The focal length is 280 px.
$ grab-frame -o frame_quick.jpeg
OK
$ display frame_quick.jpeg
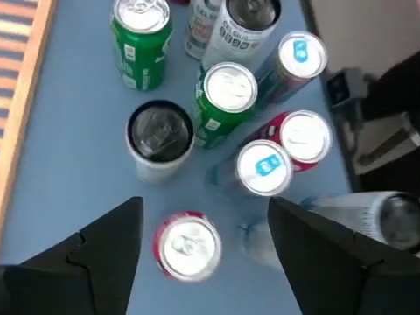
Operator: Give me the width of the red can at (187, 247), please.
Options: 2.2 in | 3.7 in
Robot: 2.2 in
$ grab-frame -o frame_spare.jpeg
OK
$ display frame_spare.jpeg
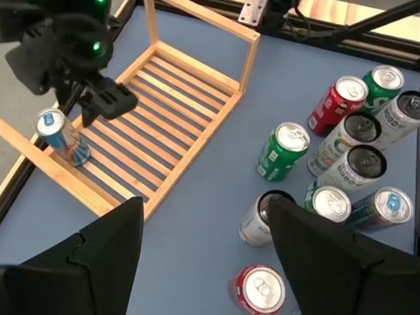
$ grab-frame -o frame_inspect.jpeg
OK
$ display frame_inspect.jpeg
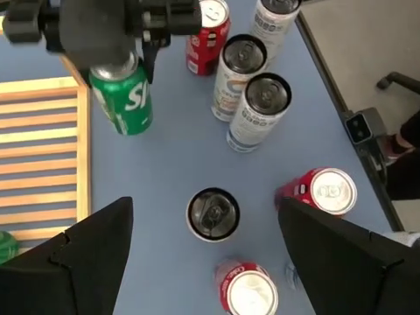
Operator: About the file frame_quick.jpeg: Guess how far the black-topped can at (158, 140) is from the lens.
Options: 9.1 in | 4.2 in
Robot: 9.1 in
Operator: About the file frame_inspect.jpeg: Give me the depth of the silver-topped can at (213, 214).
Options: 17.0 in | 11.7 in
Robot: 11.7 in
